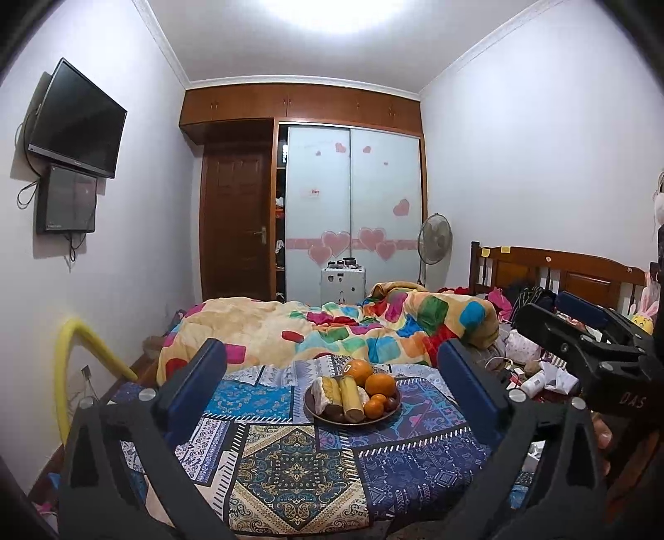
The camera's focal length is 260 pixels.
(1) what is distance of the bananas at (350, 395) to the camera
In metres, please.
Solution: 0.42 m
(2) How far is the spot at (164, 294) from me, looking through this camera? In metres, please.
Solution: 1.90 m
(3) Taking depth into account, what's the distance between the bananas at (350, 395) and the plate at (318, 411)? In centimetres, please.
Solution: 7 cm
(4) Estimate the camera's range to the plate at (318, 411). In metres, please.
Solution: 0.40 m
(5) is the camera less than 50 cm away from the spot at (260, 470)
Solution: Yes
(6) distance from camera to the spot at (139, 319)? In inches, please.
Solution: 56 in
